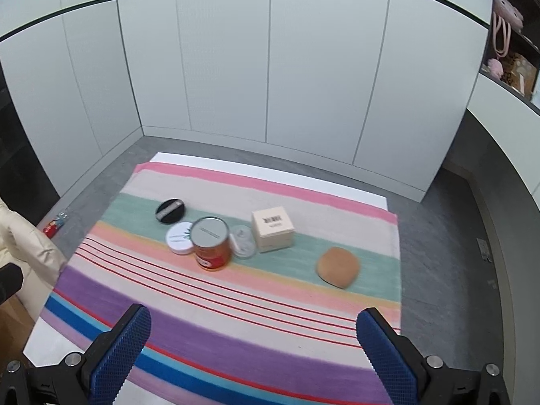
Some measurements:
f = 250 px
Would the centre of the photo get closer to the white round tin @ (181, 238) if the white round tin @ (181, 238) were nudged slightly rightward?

Yes.

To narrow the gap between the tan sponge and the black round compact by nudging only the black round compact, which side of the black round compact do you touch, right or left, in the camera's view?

Left.

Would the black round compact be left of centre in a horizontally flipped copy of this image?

No.

